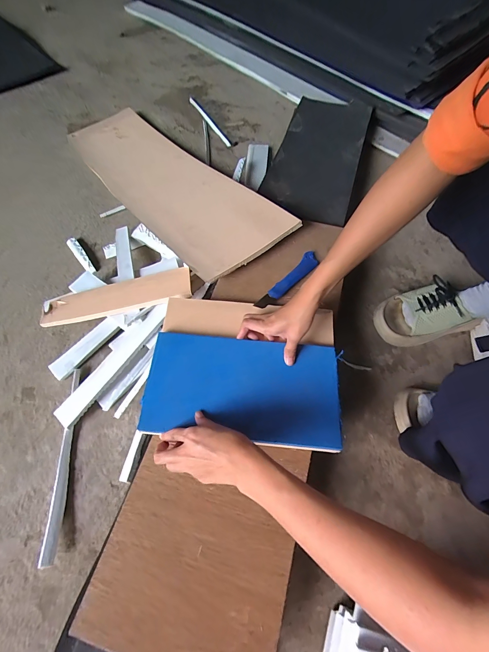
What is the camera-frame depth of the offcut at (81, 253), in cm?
67.1
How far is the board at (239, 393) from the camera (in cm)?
44.5
